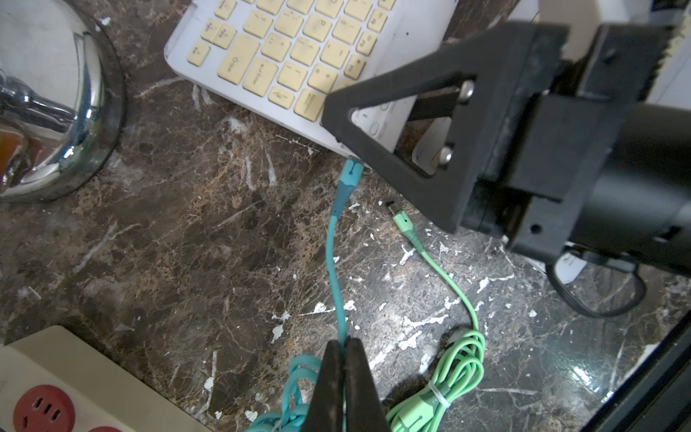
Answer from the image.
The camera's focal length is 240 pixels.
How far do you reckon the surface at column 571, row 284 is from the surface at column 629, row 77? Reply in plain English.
0.180m or so.
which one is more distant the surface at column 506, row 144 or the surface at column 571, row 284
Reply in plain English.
That would be the surface at column 571, row 284.
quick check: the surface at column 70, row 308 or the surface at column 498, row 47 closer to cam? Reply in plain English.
The surface at column 498, row 47 is in front.
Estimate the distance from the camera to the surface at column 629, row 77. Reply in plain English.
It's roughly 0.063m from the lens.
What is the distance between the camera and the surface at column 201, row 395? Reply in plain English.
It's roughly 0.183m from the lens.
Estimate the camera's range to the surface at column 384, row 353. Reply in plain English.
Roughly 0.184m from the viewpoint.
